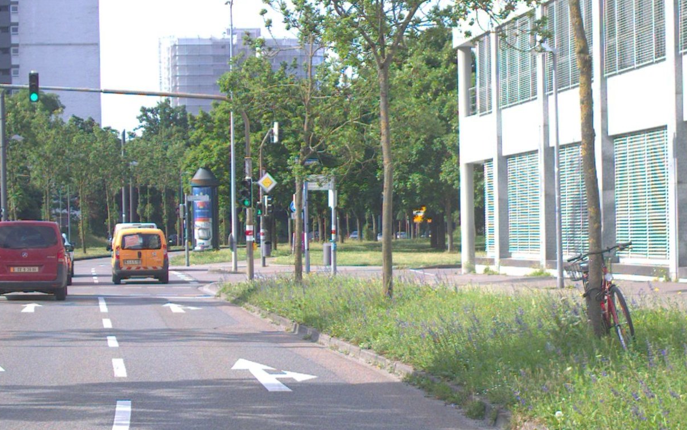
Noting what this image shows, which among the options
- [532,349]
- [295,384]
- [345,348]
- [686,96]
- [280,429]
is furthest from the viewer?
[686,96]

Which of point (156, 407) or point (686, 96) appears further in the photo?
point (686, 96)

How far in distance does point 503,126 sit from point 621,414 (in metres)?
42.4

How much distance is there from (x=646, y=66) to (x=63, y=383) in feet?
76.6

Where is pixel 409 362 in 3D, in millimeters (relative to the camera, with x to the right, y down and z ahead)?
(734, 1628, 21654)

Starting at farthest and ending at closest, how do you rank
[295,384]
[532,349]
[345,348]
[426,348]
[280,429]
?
[345,348] → [426,348] → [295,384] → [532,349] → [280,429]

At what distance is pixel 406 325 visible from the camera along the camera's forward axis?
25.0 metres

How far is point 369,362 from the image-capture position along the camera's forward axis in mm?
22868

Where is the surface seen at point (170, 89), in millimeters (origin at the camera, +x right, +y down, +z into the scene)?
(-4852, -3502, 54509)

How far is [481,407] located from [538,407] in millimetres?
1910

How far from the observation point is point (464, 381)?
18.8 meters

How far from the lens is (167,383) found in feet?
64.7

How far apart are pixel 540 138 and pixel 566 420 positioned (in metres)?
37.0

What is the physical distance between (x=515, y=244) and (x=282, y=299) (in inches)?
651

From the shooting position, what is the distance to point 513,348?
62.7 feet

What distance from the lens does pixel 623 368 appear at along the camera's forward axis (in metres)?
15.3

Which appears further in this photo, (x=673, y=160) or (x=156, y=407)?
(x=673, y=160)

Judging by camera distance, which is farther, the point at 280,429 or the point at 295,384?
the point at 295,384

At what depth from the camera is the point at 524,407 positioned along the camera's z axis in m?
15.6

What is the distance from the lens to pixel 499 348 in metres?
19.0

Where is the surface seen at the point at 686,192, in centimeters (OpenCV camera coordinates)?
(681, -46, 3872)

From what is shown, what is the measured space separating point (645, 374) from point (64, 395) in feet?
18.8

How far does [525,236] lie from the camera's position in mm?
53241
